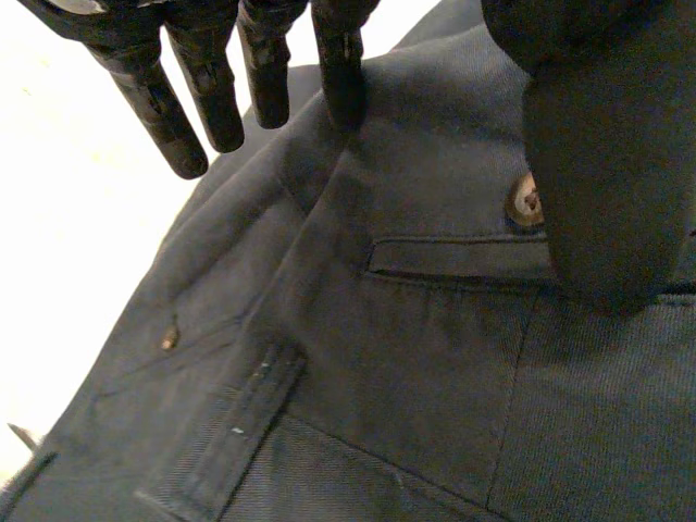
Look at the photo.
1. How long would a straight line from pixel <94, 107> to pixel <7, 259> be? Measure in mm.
190 mm
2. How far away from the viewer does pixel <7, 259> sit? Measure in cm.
42.5 cm
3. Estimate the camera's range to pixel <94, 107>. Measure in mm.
480 mm
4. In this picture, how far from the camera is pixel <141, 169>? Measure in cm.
51.5 cm
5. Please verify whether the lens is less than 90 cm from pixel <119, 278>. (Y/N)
Y
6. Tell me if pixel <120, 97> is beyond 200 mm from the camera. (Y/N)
Y
